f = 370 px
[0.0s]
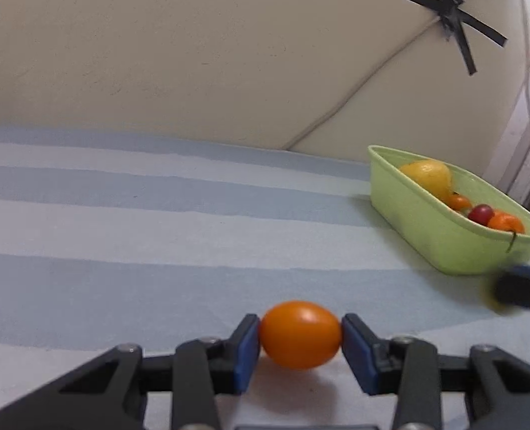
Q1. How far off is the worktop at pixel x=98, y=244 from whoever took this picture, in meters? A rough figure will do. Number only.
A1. 0.21

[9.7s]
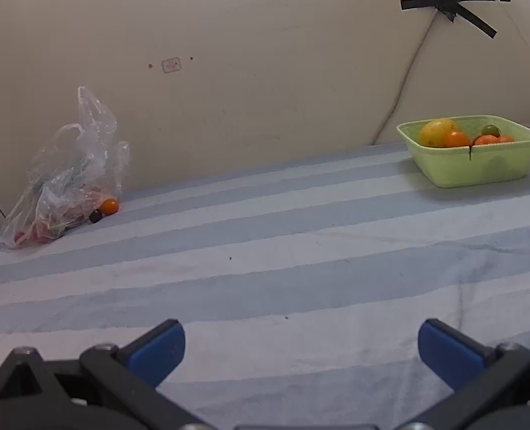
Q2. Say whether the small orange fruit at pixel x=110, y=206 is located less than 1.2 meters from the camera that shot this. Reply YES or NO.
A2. YES.

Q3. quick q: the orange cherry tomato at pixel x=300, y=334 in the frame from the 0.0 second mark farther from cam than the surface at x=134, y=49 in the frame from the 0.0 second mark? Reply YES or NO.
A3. NO.

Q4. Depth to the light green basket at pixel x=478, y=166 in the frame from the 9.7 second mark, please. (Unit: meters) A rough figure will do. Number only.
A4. 0.39

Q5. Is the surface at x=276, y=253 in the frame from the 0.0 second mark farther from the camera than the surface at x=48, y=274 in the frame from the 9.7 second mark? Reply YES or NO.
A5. NO.

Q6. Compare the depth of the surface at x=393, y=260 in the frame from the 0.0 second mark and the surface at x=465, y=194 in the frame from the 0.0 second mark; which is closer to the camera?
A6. surface at x=393, y=260 in the frame from the 0.0 second mark

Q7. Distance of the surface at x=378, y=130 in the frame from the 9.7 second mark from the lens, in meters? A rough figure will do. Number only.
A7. 0.68

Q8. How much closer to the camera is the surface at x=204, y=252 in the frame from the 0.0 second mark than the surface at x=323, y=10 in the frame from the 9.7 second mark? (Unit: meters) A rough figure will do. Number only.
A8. 0.35

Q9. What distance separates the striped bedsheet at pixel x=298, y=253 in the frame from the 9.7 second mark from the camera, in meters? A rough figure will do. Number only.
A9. 0.37

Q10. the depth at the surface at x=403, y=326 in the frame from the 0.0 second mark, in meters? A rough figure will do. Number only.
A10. 0.21

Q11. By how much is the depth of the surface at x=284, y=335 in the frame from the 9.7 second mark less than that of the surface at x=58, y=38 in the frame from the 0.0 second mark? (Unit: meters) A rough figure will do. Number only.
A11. 0.06

